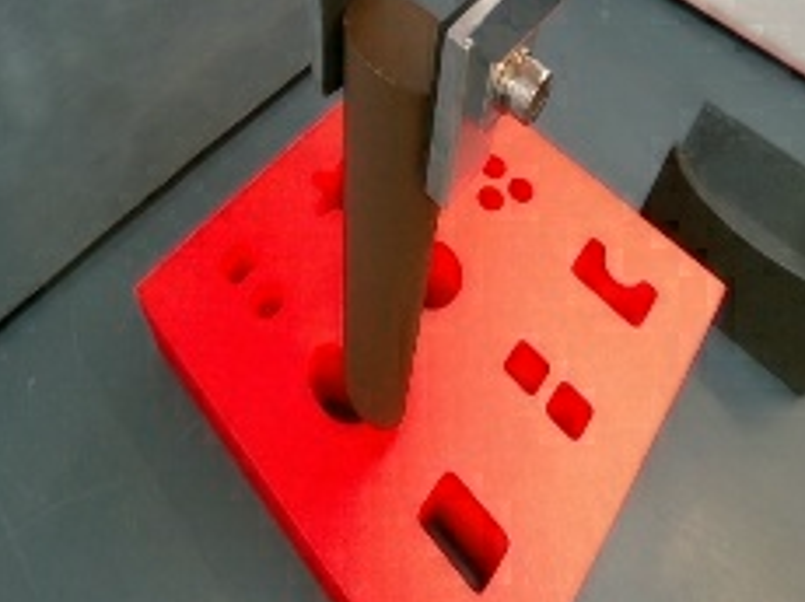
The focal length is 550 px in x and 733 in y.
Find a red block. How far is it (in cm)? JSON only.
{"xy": [561, 330], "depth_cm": 28.1}
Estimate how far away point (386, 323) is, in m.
0.201
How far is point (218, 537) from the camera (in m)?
0.278
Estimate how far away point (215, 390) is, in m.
0.264
